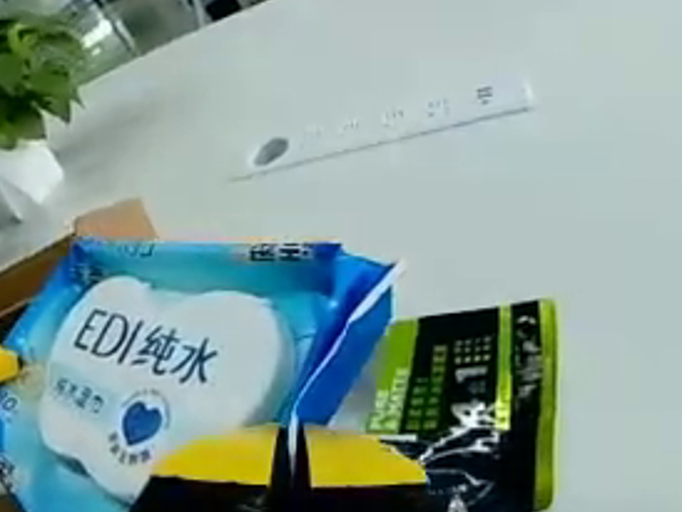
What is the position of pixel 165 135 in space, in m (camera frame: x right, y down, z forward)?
(-0.237, -0.161, 0.670)

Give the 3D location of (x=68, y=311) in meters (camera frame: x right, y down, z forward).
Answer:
(-0.109, 0.026, 0.193)

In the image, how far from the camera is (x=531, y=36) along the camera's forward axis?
1.504ft

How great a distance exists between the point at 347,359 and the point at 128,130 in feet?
2.468

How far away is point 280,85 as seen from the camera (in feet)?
2.048

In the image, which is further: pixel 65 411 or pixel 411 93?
pixel 411 93

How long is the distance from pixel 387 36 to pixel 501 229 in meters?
0.375

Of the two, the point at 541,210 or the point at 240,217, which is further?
the point at 240,217

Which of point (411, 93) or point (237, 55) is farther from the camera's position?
point (237, 55)

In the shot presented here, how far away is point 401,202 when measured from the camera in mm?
376

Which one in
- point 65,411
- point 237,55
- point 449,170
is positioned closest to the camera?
point 65,411

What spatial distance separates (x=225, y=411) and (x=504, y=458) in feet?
0.488

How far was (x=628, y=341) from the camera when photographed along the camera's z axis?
0.758ft

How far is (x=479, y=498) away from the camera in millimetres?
212

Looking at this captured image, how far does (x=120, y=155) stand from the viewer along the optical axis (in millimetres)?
699

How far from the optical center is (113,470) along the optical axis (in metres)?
0.131

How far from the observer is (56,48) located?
63.7cm

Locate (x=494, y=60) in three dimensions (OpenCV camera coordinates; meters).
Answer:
(0.147, -0.178, 0.454)

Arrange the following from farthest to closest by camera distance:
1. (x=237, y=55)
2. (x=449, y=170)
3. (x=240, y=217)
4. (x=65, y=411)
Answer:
(x=237, y=55) > (x=240, y=217) > (x=449, y=170) > (x=65, y=411)

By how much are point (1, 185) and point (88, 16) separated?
568.2 centimetres

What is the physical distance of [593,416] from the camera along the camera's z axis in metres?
0.216

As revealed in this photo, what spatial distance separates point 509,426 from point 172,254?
0.554 feet

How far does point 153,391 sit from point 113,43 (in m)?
6.042
